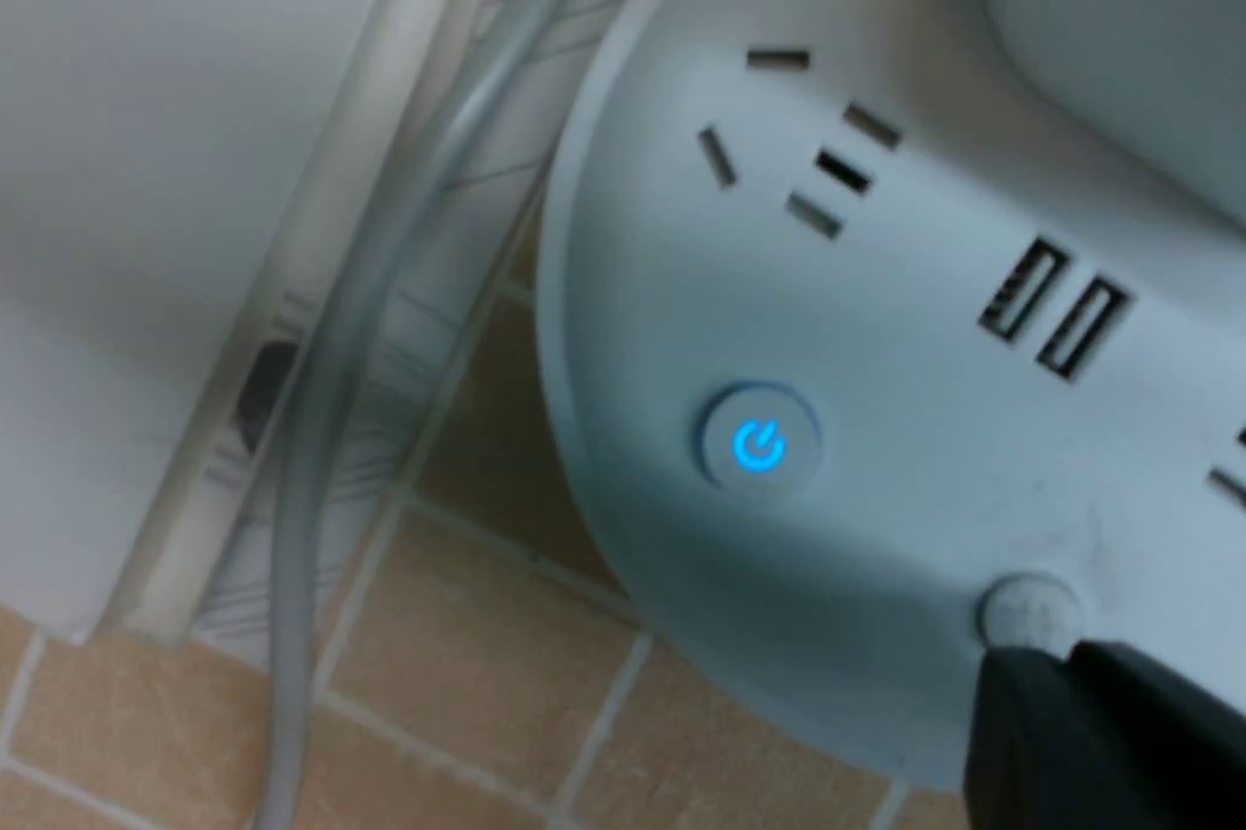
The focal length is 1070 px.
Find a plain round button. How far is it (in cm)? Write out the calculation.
Pixel: (1028, 612)
Edge pixels: (980, 606), (1084, 621)
Apparent size = √((1084 - 980)² + (621 - 606)²) = 105 px
True size ≈ 1.4 cm
Depth = focal length · true size / apparent size = 1070 · 1.4 / 105 = 14.3 cm
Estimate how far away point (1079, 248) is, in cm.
13.6
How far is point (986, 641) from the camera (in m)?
0.144
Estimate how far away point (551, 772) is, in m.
0.188
